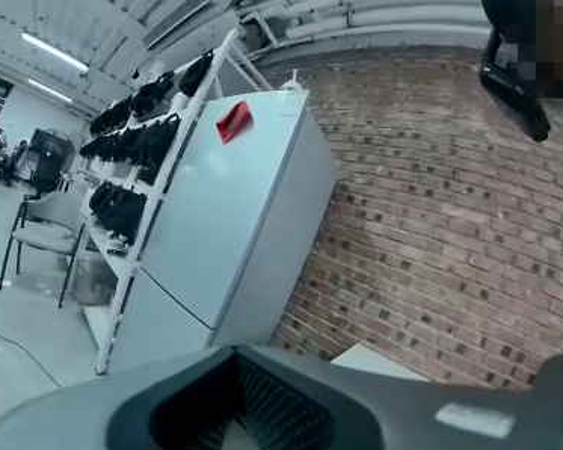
- Is it the tall white cabinet at <237, 219> or the red brick wall at <433, 203> that's closer to the camera?
- The tall white cabinet.
- Estimate how far from the lens the point at <119, 40> is. [cm]
- About 209.1 centimetres.
- What depth does the camera see the point at <341, 345> at, in cm?
- About 100.1 centimetres.
- Is the point at <424, 184> nearer the camera than the point at <33, 183> is? True or false?
- True.
- Which sits closer to the camera, the point at <49, 151> or the point at <157, 194>, in this frame?
- The point at <157, 194>.
- How far does the camera sit from the point at <110, 243>, in cm?
- About 105.8 centimetres.
